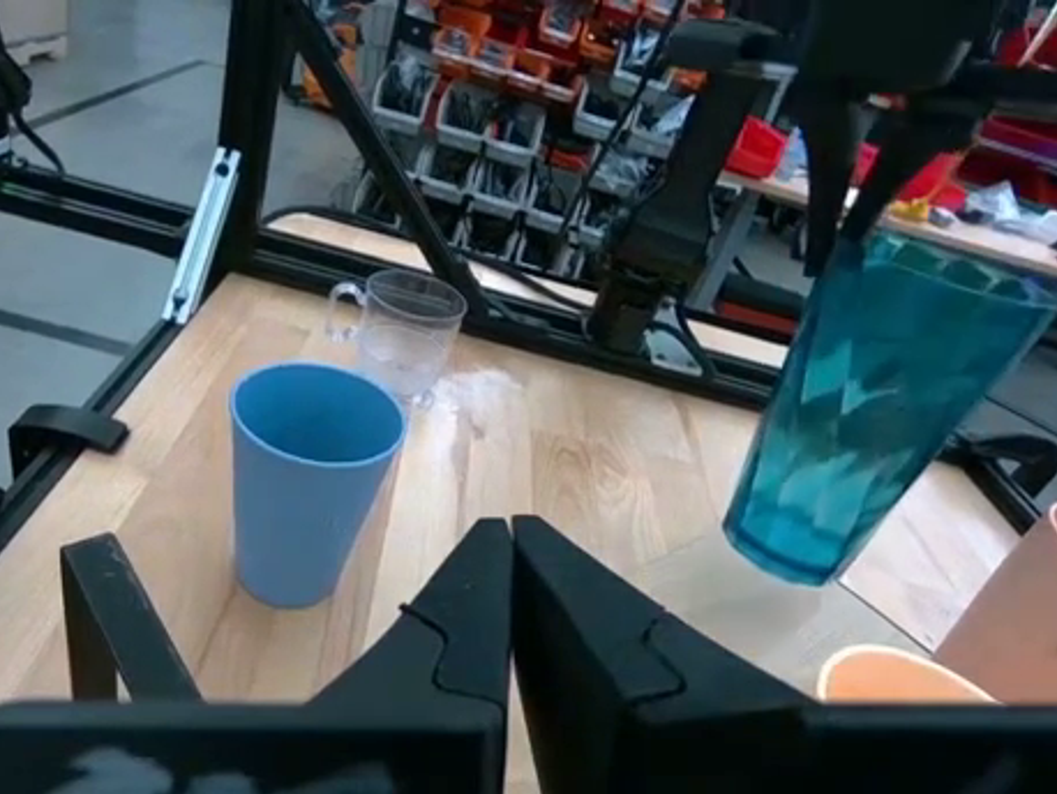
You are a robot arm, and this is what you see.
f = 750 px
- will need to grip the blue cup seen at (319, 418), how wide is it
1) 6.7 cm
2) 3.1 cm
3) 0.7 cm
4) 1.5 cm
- 1
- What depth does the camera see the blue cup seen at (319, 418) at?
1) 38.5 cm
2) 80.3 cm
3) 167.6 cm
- 1
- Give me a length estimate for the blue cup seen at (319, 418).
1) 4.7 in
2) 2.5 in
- 1
